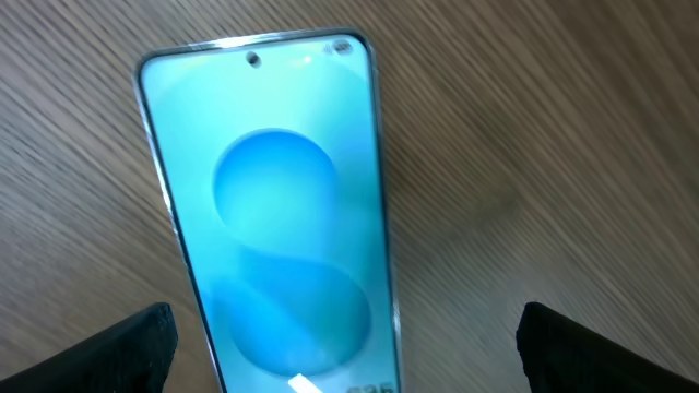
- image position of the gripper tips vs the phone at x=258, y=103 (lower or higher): lower
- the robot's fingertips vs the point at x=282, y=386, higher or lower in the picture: higher
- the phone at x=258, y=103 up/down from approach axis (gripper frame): up 50 mm
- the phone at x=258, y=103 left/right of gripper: left
